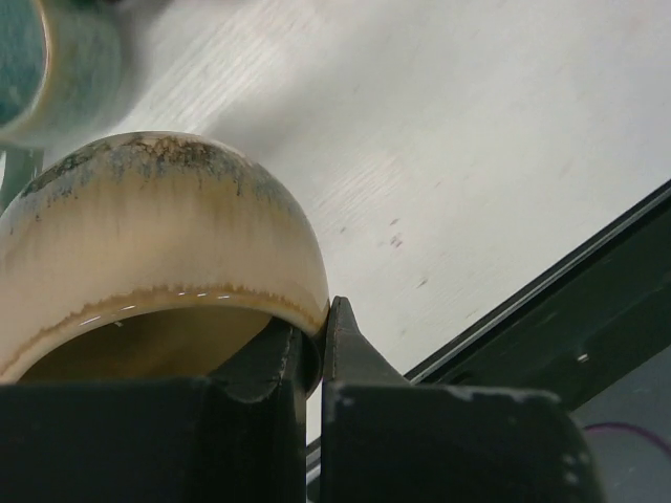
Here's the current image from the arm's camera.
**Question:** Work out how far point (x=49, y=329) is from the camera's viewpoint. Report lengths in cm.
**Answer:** Looks like 8.2 centimeters.

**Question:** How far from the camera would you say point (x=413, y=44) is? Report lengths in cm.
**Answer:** Roughly 26.4 centimeters.

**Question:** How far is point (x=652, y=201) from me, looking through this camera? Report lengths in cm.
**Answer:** Estimated at 33.2 centimeters.

